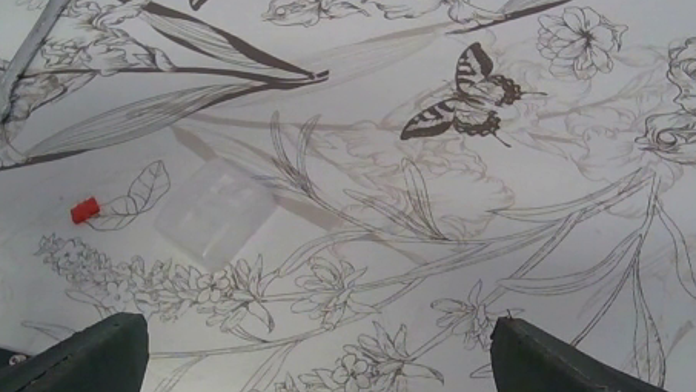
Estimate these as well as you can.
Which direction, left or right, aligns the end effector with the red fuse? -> left
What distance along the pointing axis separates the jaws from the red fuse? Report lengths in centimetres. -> 20.2
